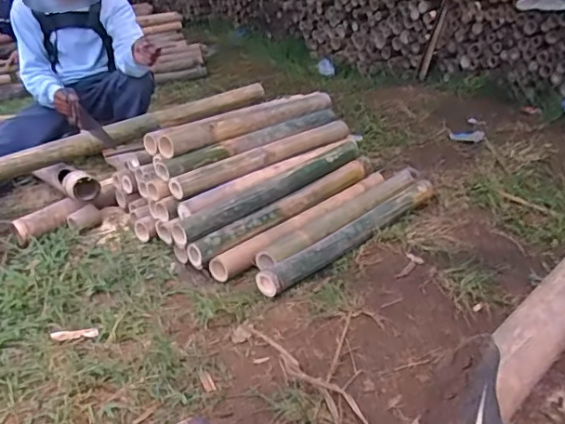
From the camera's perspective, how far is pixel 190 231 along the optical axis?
1388 millimetres

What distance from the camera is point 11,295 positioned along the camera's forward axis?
1421 millimetres

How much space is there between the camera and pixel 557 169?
193.8 cm

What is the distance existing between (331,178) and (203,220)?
48.8cm

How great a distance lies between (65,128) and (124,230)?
2.371 ft

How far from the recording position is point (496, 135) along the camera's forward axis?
2353 millimetres

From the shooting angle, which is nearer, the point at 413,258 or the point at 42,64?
the point at 413,258

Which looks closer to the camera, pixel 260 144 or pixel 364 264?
pixel 364 264

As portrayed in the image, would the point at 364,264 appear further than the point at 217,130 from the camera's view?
No

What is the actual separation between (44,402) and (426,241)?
1.017 meters

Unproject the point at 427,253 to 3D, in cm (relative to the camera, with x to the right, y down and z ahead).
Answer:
(37.5, 10.8, 145.9)

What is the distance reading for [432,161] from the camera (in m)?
2.238

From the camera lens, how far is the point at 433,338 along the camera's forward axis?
1.171 meters

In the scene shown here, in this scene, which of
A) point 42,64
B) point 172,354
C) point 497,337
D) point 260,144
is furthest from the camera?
point 42,64

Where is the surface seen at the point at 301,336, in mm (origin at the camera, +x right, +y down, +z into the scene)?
(41, 271, 1205)

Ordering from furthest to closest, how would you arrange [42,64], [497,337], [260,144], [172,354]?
[42,64] → [260,144] → [172,354] → [497,337]

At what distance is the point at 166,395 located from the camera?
3.564 ft

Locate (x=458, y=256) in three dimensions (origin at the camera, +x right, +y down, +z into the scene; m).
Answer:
(0.442, 0.111, 1.416)

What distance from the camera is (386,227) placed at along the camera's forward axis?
5.202 feet

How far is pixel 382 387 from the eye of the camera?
108.0 centimetres

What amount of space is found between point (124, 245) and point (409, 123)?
1575 millimetres

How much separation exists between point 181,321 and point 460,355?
2.640 feet

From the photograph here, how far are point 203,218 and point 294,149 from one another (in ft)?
1.738
